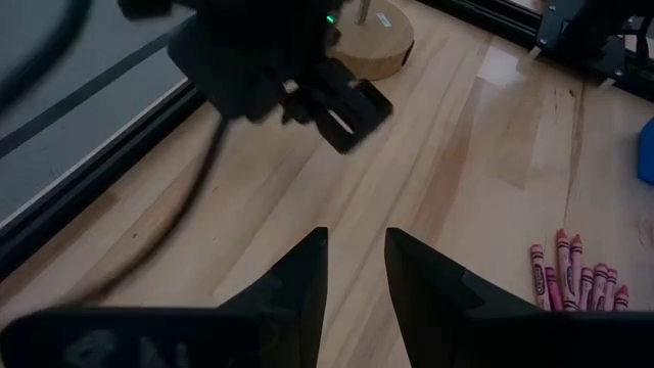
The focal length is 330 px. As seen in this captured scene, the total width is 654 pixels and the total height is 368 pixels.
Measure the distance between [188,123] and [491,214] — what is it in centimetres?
31.9

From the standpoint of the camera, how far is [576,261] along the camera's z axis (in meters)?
0.307

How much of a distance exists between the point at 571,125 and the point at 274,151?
37.8cm

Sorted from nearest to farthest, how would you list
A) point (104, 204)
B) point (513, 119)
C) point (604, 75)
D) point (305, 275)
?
point (305, 275) → point (104, 204) → point (513, 119) → point (604, 75)

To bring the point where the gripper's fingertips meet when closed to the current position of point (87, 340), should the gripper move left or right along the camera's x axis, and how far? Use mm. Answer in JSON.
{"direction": "left", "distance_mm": 36}

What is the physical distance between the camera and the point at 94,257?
257 millimetres

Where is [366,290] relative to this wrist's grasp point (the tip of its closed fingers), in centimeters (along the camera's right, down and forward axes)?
(2.1, 6.7, 16.3)

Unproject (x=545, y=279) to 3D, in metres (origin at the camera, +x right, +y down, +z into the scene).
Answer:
(0.194, 0.083, 0.294)

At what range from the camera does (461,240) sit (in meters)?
0.310

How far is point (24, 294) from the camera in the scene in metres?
0.237

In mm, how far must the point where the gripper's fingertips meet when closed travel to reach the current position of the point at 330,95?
146

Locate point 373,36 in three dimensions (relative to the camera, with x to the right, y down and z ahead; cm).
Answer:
(5.4, -18.4, 40.2)

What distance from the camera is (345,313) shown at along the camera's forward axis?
26.1 centimetres

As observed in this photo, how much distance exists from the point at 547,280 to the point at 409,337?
0.905 ft

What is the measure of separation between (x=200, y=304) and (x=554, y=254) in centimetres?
32.1

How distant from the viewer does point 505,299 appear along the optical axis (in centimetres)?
6.2

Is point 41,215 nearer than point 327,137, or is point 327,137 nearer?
point 327,137

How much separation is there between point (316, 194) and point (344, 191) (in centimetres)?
2.8

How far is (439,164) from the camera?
355mm

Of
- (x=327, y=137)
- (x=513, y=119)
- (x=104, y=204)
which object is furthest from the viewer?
(x=513, y=119)

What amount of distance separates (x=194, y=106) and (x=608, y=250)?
0.444 meters

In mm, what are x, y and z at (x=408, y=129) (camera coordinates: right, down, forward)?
(89, -65, 374)

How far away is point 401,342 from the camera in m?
0.256

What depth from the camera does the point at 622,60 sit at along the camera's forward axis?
0.465 m

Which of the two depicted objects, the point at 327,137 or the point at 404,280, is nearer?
the point at 404,280

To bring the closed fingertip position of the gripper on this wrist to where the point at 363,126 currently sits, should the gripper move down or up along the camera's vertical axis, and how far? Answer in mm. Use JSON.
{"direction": "up", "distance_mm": 61}
